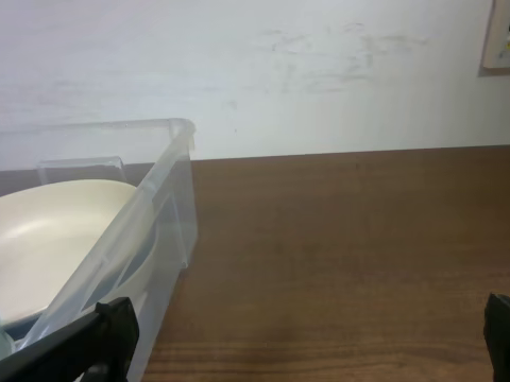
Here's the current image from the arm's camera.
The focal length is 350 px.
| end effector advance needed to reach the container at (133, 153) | 0.30 m |
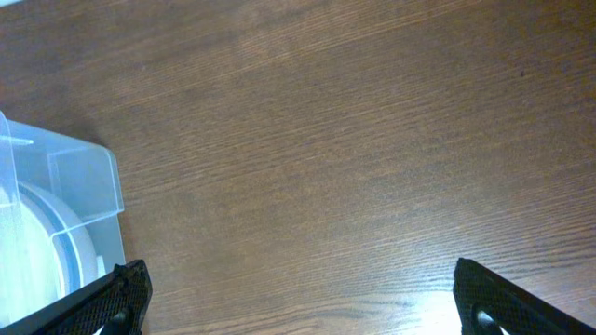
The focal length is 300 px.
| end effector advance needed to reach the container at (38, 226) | 0.13 m |
